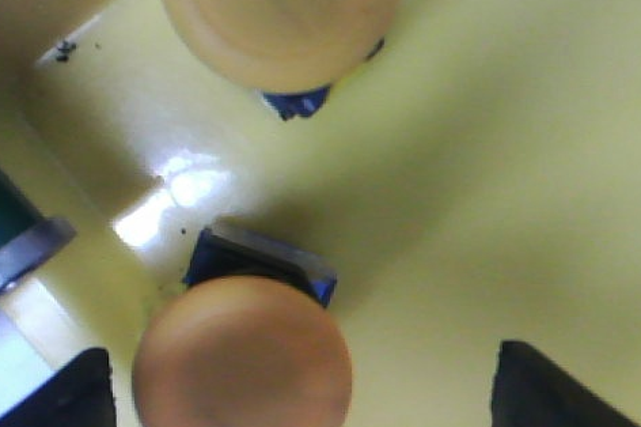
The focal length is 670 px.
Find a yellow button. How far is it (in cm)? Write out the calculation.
Position in the image: (241, 377)
Opposite edges: (154, 317), (346, 414)
Apparent size = √((346 − 154)² + (414 − 317)²) = 215 px
Actual size ≈ 3.9 cm
Distance = focal length × actual size ÷ apparent size = 670 × 3.9 ÷ 215 = 12.2 cm
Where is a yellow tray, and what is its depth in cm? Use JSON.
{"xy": [581, 148], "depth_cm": 19.0}
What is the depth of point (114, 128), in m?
0.181
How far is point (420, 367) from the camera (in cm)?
19.5
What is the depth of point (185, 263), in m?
0.186
